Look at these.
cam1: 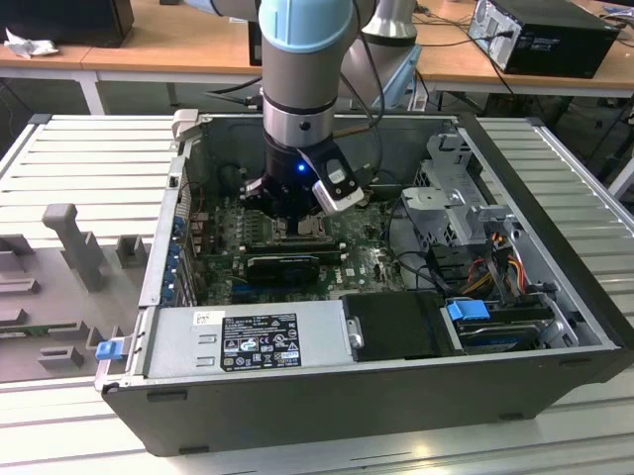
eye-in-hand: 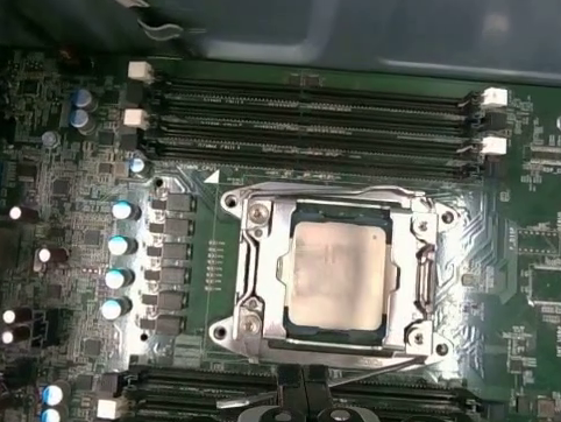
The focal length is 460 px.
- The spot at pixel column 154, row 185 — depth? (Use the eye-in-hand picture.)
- I'd say 20.0 cm.
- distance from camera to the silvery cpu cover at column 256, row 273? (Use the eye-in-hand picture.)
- 19.3 cm, roughly.
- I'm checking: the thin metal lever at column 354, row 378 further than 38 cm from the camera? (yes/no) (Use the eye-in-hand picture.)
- no
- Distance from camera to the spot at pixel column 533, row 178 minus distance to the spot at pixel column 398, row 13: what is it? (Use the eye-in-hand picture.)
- It's 4.3 cm farther away.
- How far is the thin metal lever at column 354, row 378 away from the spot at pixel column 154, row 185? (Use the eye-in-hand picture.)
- Looks like 11.7 cm.
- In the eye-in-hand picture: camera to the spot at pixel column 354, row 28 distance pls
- I'd estimate 17.5 cm.
